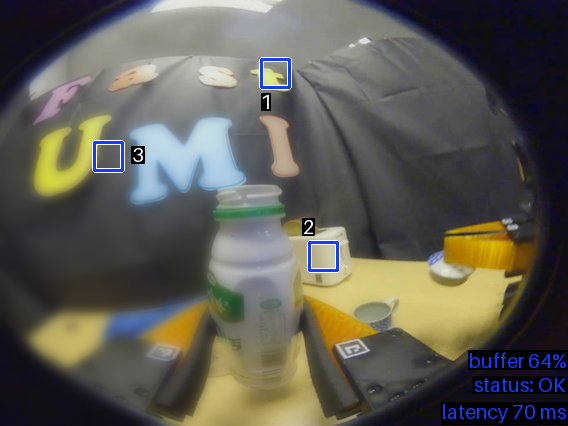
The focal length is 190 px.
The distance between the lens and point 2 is 0.521 metres.
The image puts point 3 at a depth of 0.391 metres.
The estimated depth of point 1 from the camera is 0.866 metres.
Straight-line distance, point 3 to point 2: 0.766 metres.
